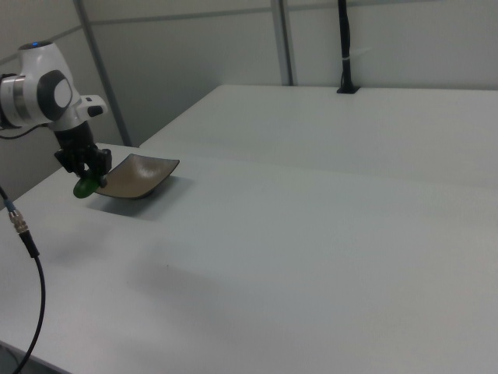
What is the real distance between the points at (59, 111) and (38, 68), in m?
0.089
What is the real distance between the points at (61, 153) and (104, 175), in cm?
11.1
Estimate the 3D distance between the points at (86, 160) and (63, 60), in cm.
23.1
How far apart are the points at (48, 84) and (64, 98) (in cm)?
4.3
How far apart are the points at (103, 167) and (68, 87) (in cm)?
21.7
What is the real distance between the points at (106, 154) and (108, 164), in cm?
3.7
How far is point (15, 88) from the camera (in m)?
0.879
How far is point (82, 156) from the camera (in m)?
1.083
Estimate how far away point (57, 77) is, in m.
0.921
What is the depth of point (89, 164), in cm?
109.8
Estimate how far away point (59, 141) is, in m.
1.052
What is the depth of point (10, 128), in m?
0.920
